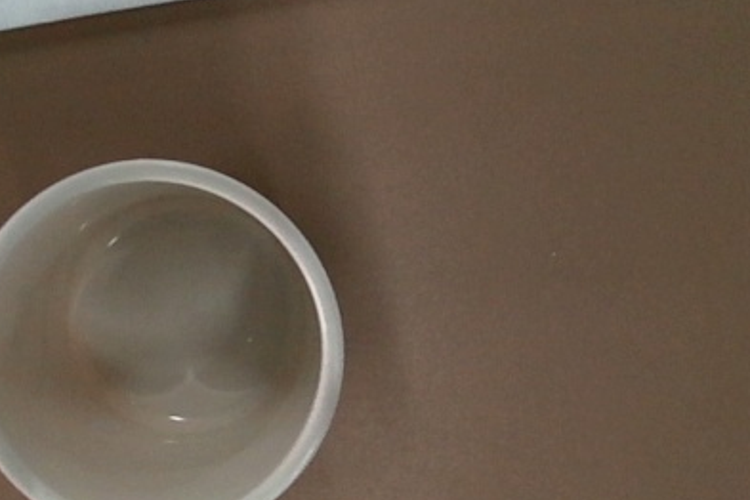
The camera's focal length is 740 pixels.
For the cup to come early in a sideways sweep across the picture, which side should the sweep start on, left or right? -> left
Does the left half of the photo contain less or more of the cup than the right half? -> more
